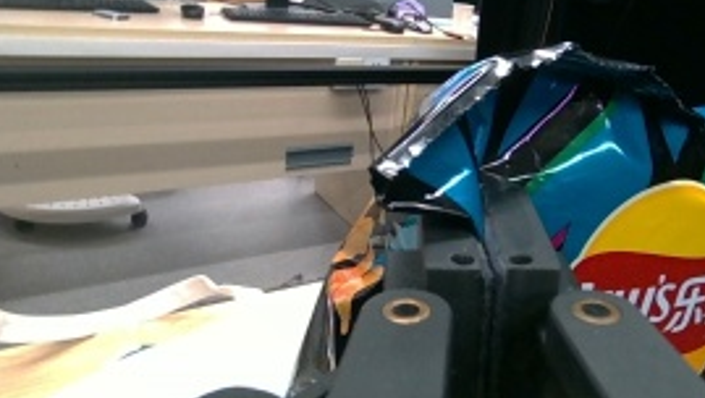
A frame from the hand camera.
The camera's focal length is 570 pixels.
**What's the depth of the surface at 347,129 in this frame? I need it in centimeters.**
172.0 centimeters

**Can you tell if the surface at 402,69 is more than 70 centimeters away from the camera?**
yes

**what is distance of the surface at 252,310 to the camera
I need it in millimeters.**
456 millimeters

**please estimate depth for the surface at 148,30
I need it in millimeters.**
1365 millimeters

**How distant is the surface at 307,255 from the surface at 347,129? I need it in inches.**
18.0 inches

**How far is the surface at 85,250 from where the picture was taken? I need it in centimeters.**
185.9 centimeters

